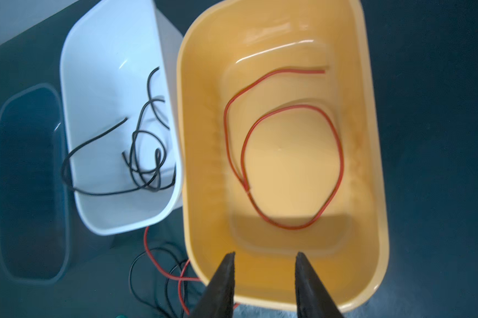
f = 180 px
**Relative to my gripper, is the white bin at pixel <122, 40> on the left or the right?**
left

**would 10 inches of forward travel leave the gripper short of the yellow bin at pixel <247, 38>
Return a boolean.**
false

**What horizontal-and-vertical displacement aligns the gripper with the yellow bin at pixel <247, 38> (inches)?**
0.6 to the left, 4.2 up

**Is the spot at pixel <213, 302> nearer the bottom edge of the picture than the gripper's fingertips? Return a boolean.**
true

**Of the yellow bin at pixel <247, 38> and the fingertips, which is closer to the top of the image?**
the yellow bin at pixel <247, 38>

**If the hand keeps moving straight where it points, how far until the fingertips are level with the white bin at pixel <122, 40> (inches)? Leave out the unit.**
9.2

